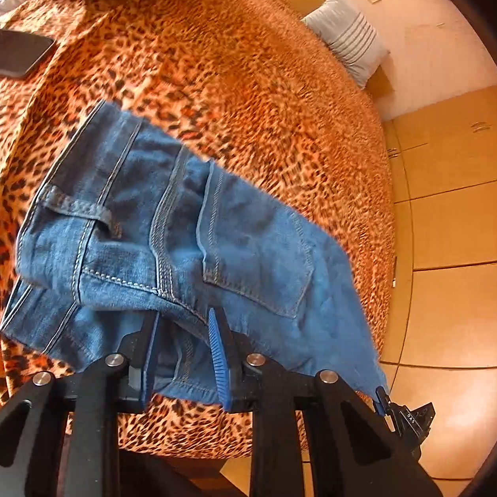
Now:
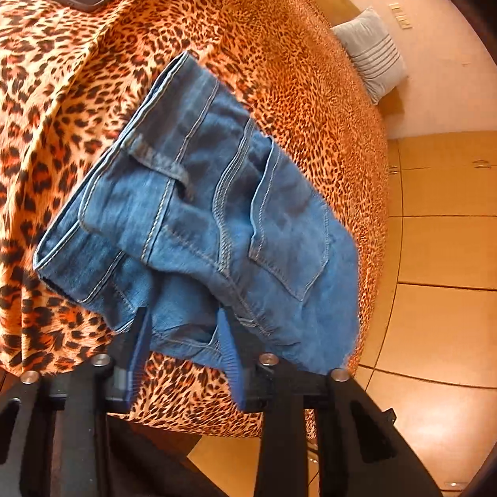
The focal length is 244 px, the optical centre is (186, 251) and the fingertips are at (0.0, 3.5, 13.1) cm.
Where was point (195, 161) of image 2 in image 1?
[123, 200]
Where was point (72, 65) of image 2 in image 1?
[11, 143]
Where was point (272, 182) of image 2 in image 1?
[217, 204]
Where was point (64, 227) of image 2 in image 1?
[22, 291]
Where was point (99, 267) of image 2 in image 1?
[52, 323]
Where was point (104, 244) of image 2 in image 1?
[53, 305]
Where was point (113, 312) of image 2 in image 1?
[73, 359]
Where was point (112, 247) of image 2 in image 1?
[60, 305]
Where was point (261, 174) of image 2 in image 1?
[202, 199]
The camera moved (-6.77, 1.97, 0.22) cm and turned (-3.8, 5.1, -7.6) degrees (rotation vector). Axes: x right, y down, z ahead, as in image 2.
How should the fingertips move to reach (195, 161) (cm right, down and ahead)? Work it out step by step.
Match in image 1: (123, 200)
Lens distortion: small
Corrected for the turn = (123, 200) rotated by (3.8, -5.1, 7.6) degrees = (107, 171)
Parallax in x = 107 − 195 = -88 px
Pixels from centre = 107 − 186 = -79 px
Depth = (focal length × move right − pixels from centre × move ahead) / parallax = (244 × (-6.77) − (-79) × 0.22) / (-88) = (-1651.88 − (-17.38)) / (-88) = -1634.5 / (-88) = 18.6 cm
Right of the camera ≈ 0.7 cm
Down from the camera ≈ -7.1 cm
From the fingertips = (right, down, depth) − fingertips = (0.7, -7.1, 18.6) − (0.0, 3.5, 13.1) = (0.7, -10.6, 5.5) cm
Between the fingers? no
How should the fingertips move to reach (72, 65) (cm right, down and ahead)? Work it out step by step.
Match in image 1: (11, 143)
Lens distortion: too large to triangulate
Estimated depth ≈ 14.2 cm
Right of the camera ≈ -9.5 cm
Down from the camera ≈ -15.5 cm
From the fingertips = (right, down, depth) − fingertips = (-9.5, -15.5, 14.2) − (0.0, 3.5, 13.1) = (-9.5, -19.0, 1.1) cm
Between the fingers? no
